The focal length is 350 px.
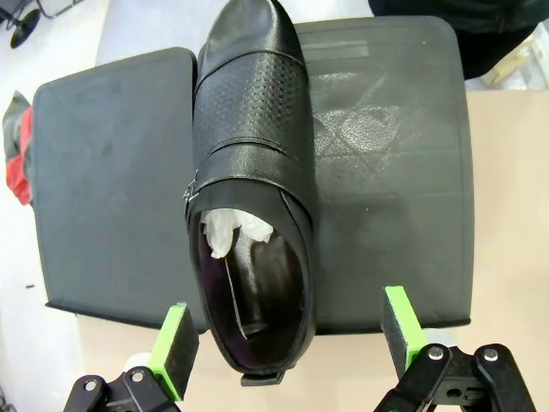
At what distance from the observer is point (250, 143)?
0.19m

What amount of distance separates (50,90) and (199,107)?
205 mm

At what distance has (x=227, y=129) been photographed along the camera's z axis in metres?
0.20

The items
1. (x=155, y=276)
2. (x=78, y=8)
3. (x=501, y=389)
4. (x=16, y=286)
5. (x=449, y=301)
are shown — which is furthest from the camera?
(x=78, y=8)

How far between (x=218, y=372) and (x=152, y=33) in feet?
5.74

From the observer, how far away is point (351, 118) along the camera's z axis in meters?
0.25

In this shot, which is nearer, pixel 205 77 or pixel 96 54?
pixel 205 77

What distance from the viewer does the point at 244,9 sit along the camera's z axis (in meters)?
0.23

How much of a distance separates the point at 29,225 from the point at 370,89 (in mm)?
2010

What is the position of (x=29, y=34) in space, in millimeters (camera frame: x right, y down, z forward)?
(-1878, -1301, 1919)

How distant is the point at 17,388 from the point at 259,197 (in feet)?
7.80

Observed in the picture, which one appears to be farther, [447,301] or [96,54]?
[96,54]

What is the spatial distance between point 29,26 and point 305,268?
2.96 meters

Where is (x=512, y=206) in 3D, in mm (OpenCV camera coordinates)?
(249, 0, 302)

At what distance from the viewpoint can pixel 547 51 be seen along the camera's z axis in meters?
1.02

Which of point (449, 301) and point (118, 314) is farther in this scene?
point (118, 314)

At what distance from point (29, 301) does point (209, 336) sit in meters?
1.81

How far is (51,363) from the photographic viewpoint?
4.765 ft

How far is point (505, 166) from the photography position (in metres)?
0.31

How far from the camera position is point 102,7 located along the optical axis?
1734mm

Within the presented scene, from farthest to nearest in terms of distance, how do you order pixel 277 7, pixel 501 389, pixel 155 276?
pixel 155 276 > pixel 277 7 > pixel 501 389

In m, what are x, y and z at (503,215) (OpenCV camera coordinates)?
(0.237, 0.010, 0.303)

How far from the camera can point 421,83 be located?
0.778 ft
